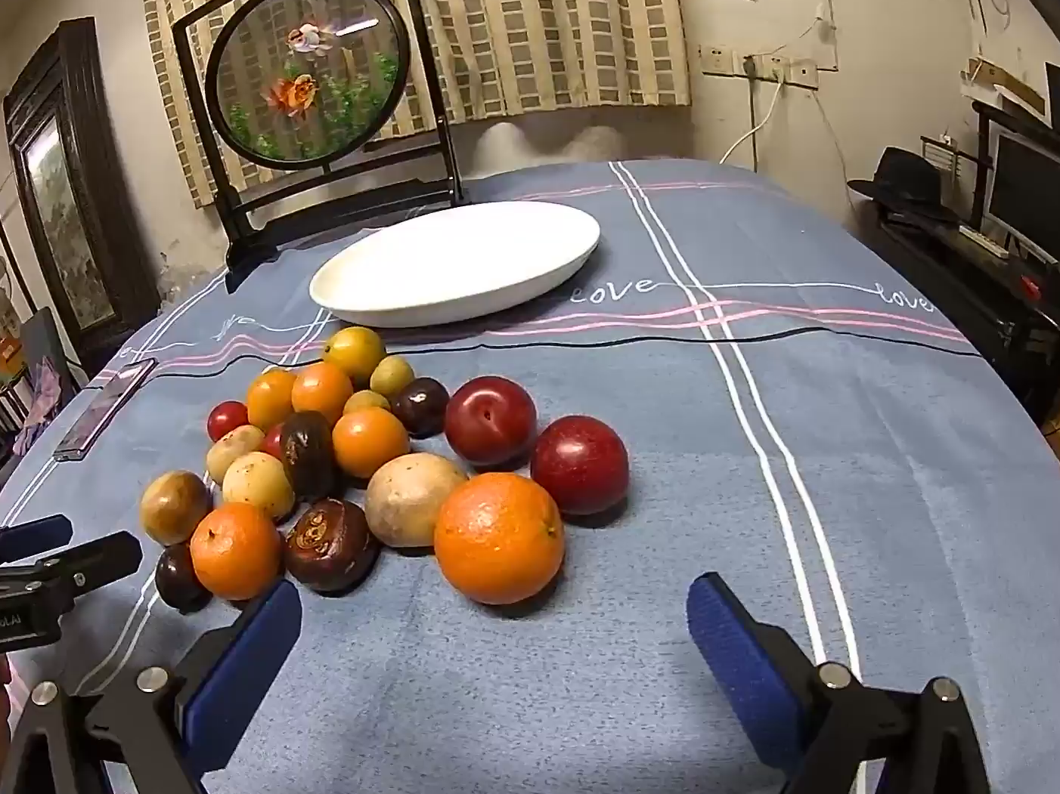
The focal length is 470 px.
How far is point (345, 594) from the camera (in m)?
0.176
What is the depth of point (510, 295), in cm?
29.4
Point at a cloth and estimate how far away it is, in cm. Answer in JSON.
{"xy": [441, 763], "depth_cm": 12.2}
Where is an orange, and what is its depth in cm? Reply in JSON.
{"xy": [500, 534], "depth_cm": 14.1}
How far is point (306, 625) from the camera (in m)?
0.167
